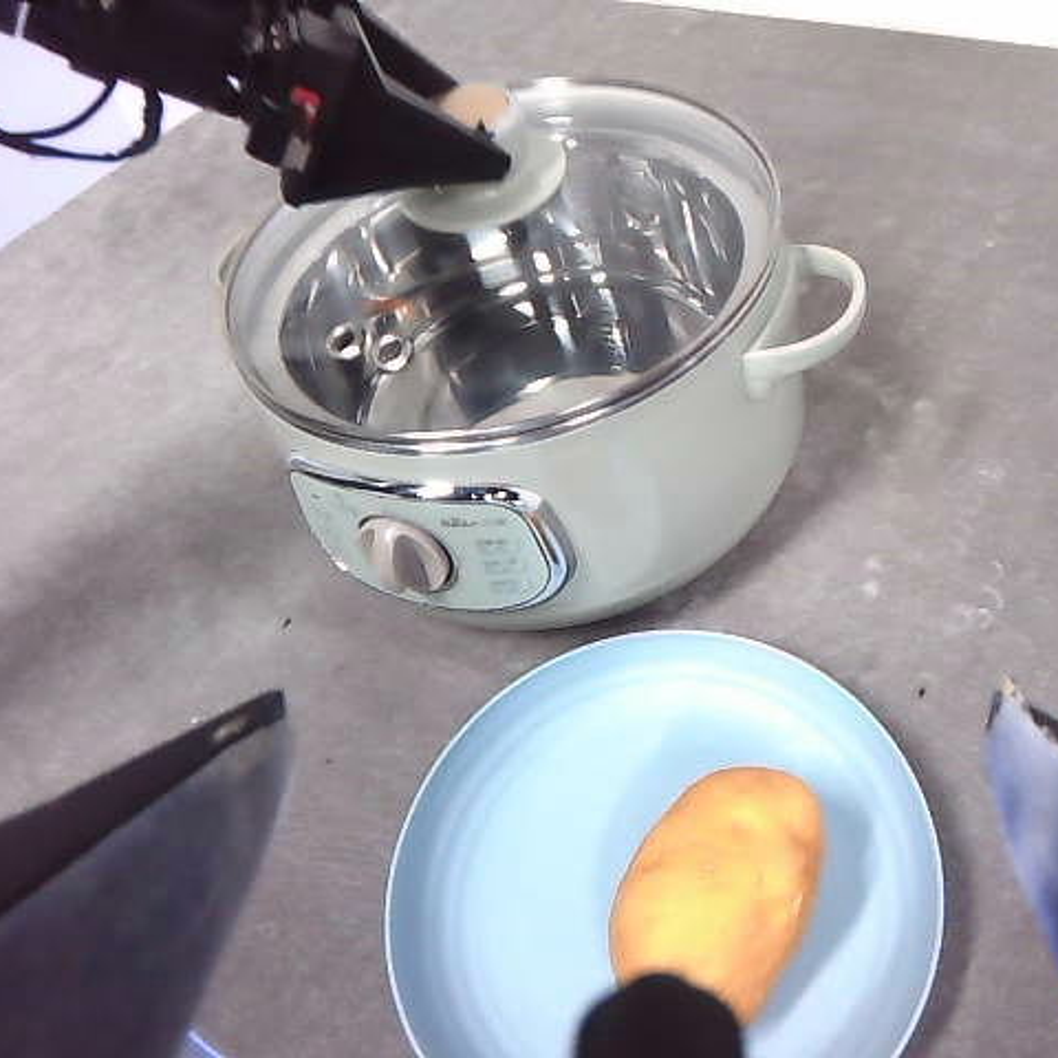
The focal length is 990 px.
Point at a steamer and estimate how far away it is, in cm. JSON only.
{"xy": [646, 486], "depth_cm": 38.5}
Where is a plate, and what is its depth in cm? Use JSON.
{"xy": [516, 838], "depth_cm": 39.4}
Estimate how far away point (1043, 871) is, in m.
0.11
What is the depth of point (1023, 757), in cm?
11.4
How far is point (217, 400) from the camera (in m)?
0.61
